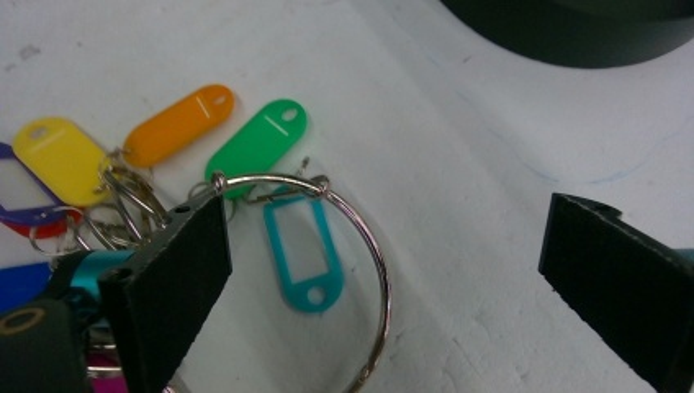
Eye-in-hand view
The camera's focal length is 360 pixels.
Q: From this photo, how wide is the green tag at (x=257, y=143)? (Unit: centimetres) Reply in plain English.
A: In reality, the green tag at (x=257, y=143) is 2 cm wide.
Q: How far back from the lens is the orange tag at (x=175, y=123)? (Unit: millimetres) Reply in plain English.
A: The camera is separated from the orange tag at (x=175, y=123) by 138 mm.
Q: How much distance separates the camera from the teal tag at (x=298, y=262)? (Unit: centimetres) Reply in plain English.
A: Looking through the camera, the teal tag at (x=298, y=262) is about 13 cm away.
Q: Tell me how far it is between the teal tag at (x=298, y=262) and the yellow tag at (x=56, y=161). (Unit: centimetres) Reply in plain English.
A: The Euclidean distance from the teal tag at (x=298, y=262) to the yellow tag at (x=56, y=161) measures 10 cm.
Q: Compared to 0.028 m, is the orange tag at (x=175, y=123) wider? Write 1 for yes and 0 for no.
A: 0
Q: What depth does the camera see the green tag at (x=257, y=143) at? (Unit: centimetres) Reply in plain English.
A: The green tag at (x=257, y=143) sits 14 cm from the camera.
